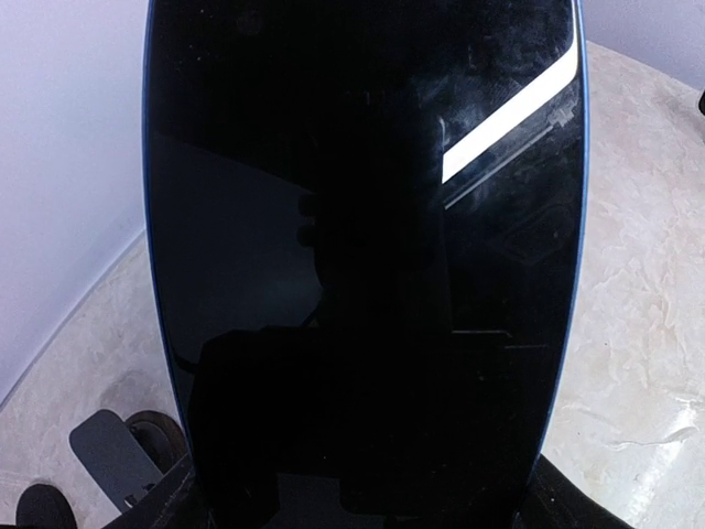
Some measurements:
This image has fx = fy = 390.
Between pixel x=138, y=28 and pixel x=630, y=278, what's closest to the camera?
pixel x=630, y=278
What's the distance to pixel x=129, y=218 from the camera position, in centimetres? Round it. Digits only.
44
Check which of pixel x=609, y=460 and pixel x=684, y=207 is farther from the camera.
pixel x=684, y=207
